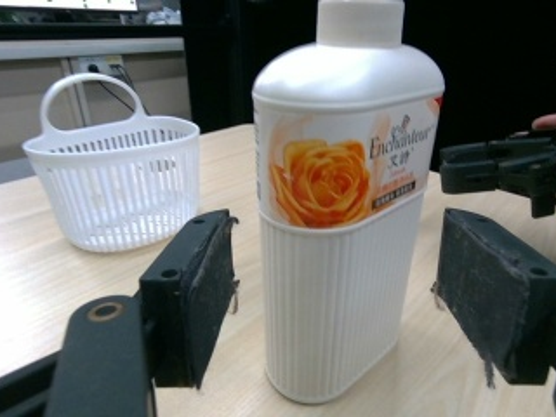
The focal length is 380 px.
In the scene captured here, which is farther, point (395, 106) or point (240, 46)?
point (240, 46)

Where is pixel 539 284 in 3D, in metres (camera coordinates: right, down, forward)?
(0.046, 0.013, 0.063)

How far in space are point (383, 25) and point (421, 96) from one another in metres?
0.034

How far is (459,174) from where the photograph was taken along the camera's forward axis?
11.27 inches

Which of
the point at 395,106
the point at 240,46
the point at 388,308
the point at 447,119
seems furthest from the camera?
the point at 240,46

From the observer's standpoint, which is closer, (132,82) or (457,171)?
(457,171)

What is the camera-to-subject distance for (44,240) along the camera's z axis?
0.370 m

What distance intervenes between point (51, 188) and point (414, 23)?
1.106 meters

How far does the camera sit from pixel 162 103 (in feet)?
5.965

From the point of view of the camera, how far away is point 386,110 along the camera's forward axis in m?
0.144

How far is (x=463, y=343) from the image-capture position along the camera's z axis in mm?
245

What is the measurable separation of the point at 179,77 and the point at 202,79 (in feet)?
1.450

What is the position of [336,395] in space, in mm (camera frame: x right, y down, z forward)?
(33, 104, 208)

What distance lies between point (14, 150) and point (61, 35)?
65.1 cm

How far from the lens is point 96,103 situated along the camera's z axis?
5.346 ft

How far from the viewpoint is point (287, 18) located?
1.343m

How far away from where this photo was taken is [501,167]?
0.270 meters

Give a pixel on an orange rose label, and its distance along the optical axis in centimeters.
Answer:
(325, 178), 14.5 centimeters
